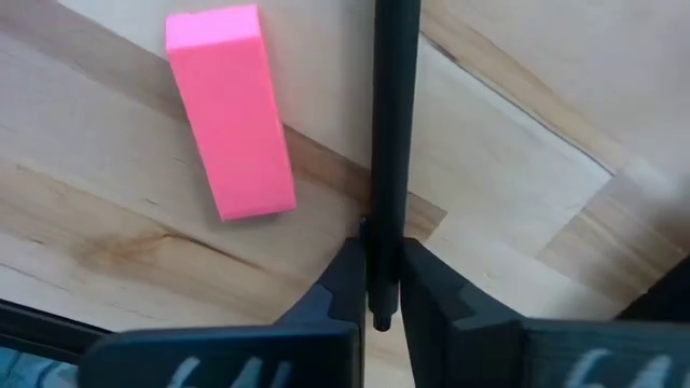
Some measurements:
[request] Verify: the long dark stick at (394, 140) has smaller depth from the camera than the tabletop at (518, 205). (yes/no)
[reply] Yes.
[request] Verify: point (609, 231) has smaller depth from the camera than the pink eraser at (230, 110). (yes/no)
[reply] No.
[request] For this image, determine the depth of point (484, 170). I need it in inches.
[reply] 3.8 in or so.
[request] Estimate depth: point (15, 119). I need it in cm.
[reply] It's 8.3 cm away.
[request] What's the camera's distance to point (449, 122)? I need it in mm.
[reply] Looks like 88 mm.
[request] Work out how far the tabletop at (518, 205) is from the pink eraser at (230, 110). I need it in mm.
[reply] Roughly 84 mm in a straight line.
